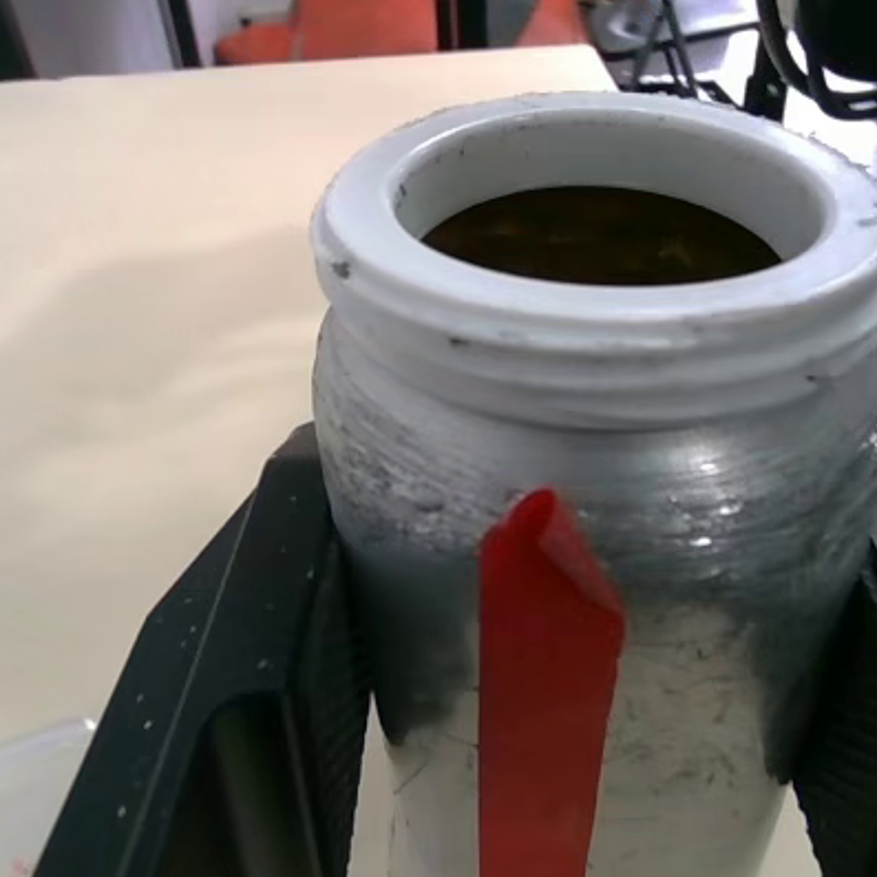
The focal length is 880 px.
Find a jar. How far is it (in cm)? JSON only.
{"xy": [703, 418], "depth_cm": 5.5}
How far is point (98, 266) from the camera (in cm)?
38.1
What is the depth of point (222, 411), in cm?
29.6
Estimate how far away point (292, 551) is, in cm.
6.7
